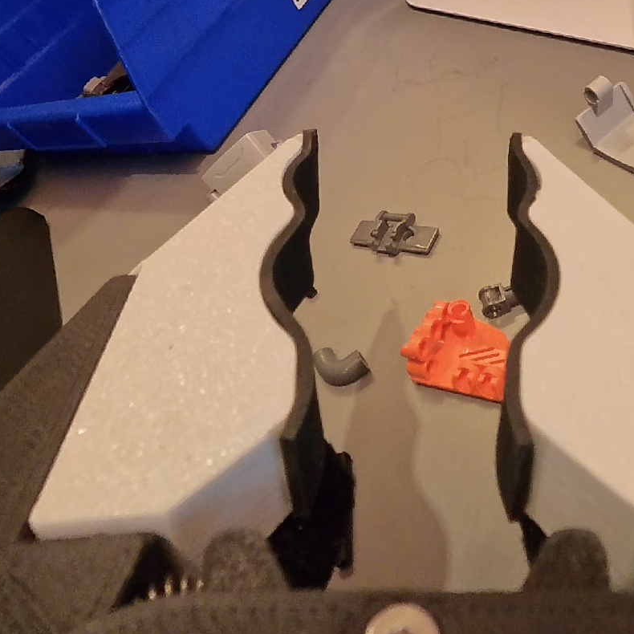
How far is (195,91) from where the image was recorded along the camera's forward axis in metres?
0.34

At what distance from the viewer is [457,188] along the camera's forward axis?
0.822 ft

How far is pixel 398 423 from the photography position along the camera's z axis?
0.21 m

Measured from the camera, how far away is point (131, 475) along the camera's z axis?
0.07 m

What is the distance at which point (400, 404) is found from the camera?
0.21m

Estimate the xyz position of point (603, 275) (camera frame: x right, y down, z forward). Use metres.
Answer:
(0.041, -0.006, 0.087)

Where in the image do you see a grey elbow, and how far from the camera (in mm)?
(340, 364), 223 mm

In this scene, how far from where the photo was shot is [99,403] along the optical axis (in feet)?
0.26

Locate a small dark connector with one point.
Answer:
[496,299]

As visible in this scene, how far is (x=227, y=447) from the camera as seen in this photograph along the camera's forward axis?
74 mm

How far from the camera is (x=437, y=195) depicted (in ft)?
0.83

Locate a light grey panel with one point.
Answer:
(633, 131)

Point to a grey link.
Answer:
[394, 235]
